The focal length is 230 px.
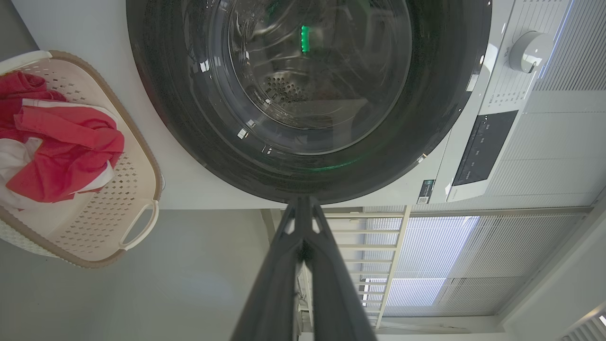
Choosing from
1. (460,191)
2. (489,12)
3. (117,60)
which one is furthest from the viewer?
(460,191)

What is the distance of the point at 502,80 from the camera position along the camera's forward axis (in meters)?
0.352

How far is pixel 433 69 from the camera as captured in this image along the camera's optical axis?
0.297m

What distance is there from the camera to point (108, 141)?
1.119ft

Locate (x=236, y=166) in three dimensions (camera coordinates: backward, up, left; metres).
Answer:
(-0.404, 0.000, 0.118)

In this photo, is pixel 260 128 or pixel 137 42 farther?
pixel 260 128

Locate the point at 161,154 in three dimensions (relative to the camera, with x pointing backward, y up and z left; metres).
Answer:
(-0.435, 0.023, 0.271)

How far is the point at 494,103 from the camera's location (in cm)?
37.4

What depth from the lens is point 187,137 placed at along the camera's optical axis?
368mm

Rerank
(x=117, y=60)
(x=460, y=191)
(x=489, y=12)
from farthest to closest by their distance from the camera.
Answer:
(x=460, y=191), (x=117, y=60), (x=489, y=12)

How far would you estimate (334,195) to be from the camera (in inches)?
16.45

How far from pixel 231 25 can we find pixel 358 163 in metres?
0.296

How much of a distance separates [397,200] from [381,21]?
13.18 inches

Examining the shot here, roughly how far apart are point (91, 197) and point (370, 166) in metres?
0.517

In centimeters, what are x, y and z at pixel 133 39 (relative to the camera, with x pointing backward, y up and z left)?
(-29.4, 16.9, 22.6)

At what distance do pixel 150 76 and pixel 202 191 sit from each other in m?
0.245

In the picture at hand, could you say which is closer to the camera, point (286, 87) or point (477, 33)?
point (477, 33)

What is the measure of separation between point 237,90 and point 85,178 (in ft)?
0.852

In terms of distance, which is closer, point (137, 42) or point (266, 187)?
point (137, 42)

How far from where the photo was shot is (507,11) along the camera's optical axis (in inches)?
11.76

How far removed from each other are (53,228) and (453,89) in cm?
65.9

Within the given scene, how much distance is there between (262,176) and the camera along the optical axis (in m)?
0.415

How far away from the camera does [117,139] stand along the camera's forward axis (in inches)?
13.76
